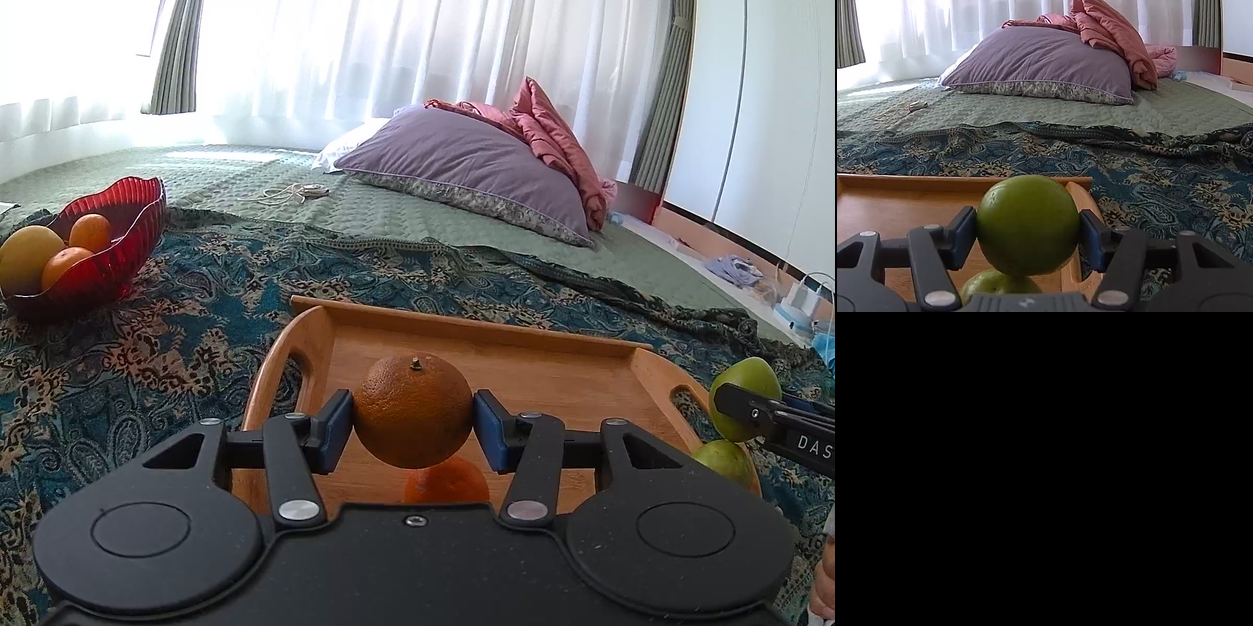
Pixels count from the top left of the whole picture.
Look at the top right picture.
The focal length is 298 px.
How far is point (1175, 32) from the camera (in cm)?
149.2
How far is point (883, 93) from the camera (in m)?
1.26
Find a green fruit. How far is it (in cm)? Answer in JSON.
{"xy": [1028, 225], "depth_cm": 10.9}
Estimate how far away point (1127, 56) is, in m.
0.95
